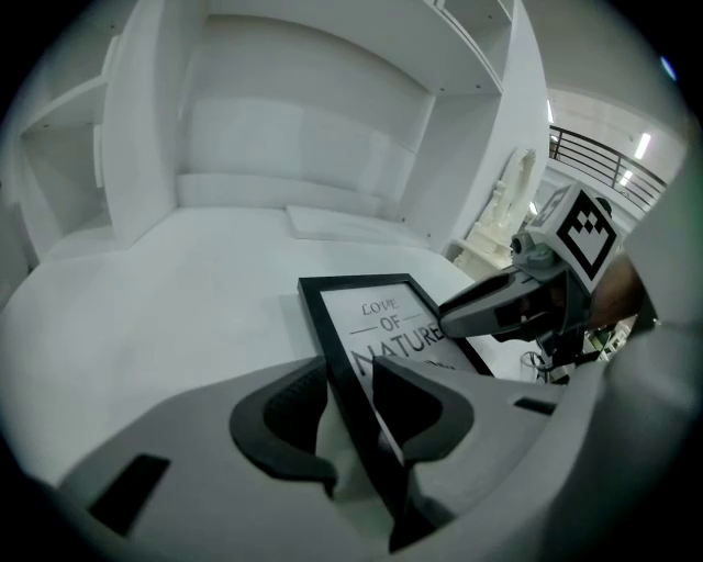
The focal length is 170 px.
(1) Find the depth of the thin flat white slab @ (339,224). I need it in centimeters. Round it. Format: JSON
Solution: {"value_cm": 38}
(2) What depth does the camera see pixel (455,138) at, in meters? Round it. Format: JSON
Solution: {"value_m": 0.36}
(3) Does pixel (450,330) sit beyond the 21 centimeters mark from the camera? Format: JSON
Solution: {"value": false}
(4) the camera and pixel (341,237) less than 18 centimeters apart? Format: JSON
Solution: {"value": false}
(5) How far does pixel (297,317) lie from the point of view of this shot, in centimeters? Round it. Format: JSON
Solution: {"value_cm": 16}
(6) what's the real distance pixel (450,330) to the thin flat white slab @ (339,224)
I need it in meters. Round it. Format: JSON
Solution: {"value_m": 0.32}
